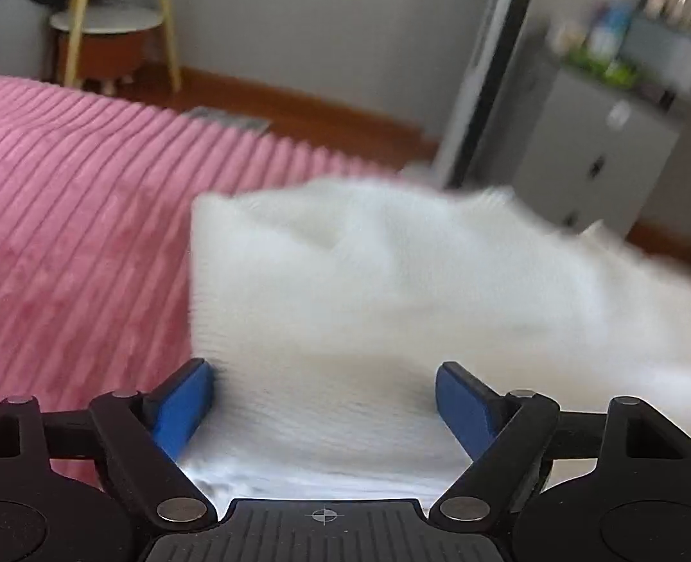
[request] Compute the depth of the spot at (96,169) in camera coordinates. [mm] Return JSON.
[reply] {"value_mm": 232}
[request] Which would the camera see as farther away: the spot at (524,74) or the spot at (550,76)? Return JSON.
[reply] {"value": "spot at (524,74)"}
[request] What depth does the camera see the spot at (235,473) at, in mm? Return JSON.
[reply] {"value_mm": 127}
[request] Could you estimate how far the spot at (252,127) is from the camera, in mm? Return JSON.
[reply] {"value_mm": 1411}
